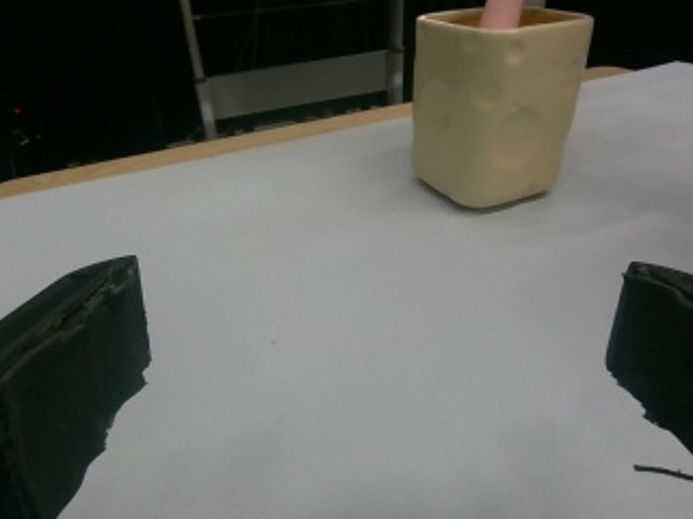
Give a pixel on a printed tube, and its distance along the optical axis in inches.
Not in frame.

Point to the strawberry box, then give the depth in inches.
No strawberry box visible.

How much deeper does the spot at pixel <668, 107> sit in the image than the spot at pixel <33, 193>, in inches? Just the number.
4.2

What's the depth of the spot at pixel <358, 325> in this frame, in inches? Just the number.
9.0

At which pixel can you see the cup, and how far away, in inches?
<499, 107>, 10.6 inches

